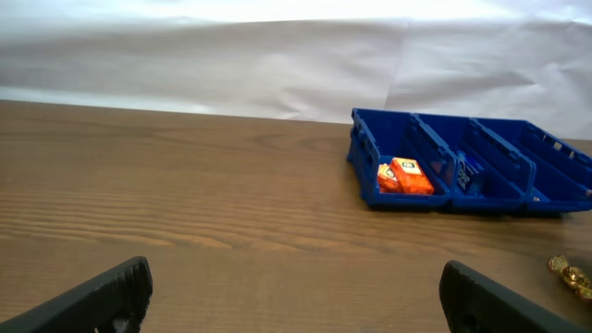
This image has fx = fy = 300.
the orange pack at pixel [413, 183] estimated length: 2.2 in
measured depth of the orange pack at pixel [413, 183]: 14.9 in
